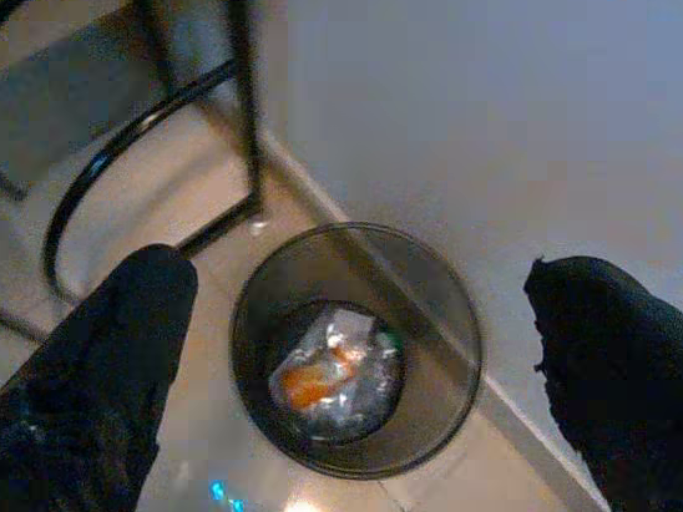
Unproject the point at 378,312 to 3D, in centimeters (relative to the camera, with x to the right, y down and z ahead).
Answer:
(5.3, 8.1, 74.0)

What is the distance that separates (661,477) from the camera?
67 millimetres

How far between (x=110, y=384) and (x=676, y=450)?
0.239ft

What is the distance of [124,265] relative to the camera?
0.279ft

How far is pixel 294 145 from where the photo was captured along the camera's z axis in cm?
66.8

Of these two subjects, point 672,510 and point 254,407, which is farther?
point 254,407

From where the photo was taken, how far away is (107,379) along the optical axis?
0.219 ft

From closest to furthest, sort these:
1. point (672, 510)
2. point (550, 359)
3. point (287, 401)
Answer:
point (672, 510), point (550, 359), point (287, 401)

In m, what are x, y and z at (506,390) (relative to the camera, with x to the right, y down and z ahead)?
(0.211, 0.172, 0.658)

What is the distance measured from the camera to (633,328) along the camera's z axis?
7.6cm

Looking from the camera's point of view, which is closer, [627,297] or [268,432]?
[627,297]

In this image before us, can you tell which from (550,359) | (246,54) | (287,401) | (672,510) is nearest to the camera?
(672,510)

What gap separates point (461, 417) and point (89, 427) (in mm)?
486

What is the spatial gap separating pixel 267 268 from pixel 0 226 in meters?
0.52

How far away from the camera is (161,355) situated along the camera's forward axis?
80mm

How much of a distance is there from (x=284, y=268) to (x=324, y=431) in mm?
239

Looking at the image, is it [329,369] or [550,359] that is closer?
[550,359]

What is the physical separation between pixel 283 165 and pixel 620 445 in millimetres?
699

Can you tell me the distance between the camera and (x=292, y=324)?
2.395 ft

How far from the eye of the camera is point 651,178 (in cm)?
29.5

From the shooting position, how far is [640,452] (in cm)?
7.1

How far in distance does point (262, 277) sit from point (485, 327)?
25.7cm

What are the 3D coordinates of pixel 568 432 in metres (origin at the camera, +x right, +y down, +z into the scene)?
(0.039, 0.030, 0.088)
